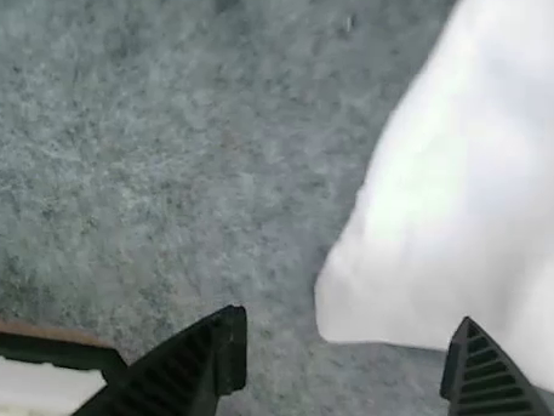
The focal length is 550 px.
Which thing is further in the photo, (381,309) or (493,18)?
(381,309)

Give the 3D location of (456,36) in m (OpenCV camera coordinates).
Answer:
(0.040, -0.038, 0.125)

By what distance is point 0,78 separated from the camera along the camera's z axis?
138mm

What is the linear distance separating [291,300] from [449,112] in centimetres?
6.9

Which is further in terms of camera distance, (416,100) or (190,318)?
(190,318)

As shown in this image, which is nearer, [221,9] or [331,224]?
[221,9]

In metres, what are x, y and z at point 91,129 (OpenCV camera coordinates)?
(-0.047, -0.020, 0.142)

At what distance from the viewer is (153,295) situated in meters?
0.164

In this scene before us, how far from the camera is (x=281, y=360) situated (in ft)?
0.563

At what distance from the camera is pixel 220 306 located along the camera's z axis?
16.5 cm

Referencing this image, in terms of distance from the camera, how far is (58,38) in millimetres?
132

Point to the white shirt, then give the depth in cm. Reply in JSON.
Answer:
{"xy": [515, 211], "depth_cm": 14.2}

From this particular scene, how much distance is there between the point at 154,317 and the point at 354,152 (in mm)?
80

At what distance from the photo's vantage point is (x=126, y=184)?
0.487 feet

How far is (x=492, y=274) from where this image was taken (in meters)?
0.151

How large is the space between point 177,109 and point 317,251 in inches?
2.10

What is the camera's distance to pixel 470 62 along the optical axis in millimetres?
127

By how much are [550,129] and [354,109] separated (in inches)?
1.86
